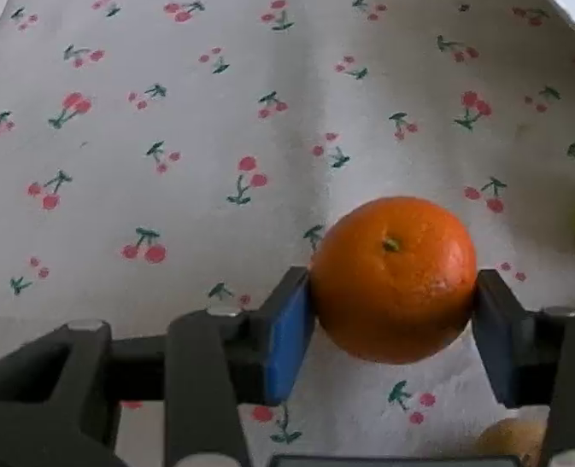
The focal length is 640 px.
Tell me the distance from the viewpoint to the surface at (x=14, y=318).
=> around 7.5 in
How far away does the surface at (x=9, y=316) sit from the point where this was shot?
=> around 7.5 in
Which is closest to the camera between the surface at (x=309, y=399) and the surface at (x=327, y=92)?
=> the surface at (x=309, y=399)
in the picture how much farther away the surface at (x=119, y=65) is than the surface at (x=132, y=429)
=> around 2.7 in
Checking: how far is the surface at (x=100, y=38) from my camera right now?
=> around 9.8 in
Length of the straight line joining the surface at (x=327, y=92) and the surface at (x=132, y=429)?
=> around 5.3 in
